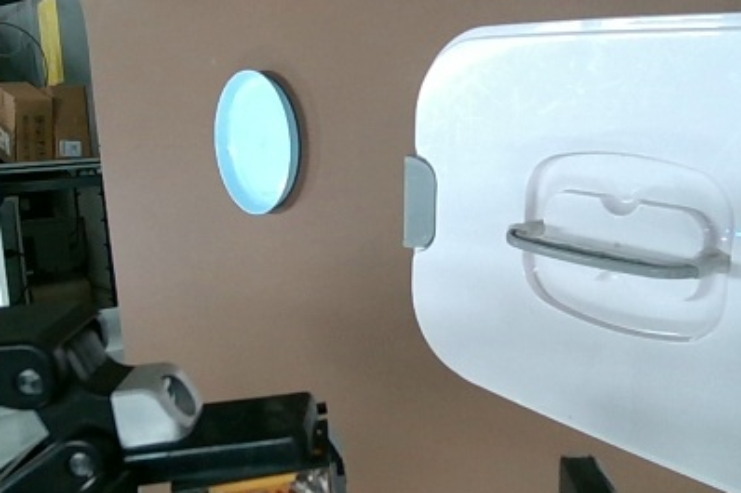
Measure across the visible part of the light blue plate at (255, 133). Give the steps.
Real size ~ 18.6 cm
Edge pixels: (256, 71), (256, 213)
Apparent size = 213 - 71 = 142 px
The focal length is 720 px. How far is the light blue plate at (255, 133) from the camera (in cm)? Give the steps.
Depth = focal length * real size / apparent size = 720 * 18.6 / 142 = 94.3 cm
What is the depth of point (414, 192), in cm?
50.8
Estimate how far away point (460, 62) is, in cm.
46.5
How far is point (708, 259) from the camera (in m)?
0.360
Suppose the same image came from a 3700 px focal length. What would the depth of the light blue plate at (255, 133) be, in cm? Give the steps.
Depth = focal length * real size / apparent size = 3700 * 18.6 / 142 = 484.6 cm
